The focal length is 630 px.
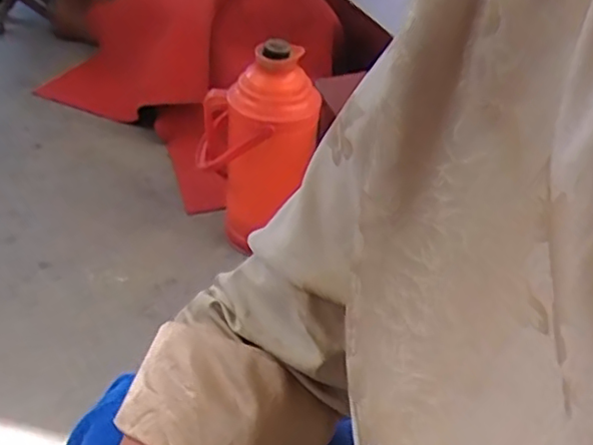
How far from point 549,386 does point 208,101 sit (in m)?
0.958

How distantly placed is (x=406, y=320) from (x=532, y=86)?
8.9 cm

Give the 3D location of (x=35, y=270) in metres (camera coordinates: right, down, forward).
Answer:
(-0.508, 0.093, 1.227)

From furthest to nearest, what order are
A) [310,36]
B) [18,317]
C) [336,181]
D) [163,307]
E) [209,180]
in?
[310,36], [209,180], [163,307], [18,317], [336,181]

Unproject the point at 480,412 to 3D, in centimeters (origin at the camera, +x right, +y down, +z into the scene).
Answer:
(5.7, 5.8, 19.4)

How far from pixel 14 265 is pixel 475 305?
115.2 cm

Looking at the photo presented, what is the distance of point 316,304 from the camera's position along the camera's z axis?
30.0cm

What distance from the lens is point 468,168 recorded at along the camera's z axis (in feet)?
0.723

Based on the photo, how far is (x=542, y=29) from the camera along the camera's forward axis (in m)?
0.204

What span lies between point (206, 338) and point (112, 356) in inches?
31.20

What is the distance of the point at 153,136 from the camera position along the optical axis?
148.6 centimetres

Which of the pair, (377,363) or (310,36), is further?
(310,36)

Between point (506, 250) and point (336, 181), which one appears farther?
point (336, 181)

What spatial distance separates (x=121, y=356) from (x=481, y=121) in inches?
37.53

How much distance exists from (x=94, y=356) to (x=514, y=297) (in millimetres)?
952

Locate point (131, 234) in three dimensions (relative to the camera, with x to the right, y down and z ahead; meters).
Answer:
(-0.321, 0.022, 1.226)

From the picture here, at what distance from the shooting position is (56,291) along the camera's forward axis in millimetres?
1082

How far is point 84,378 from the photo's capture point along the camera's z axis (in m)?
1.014

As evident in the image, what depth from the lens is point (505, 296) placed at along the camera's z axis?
0.200 metres

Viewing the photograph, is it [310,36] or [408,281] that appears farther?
[310,36]

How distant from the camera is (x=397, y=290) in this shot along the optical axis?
22.4 cm

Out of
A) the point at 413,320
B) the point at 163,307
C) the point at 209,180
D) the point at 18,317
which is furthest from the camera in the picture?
the point at 209,180

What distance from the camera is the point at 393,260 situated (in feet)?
0.737
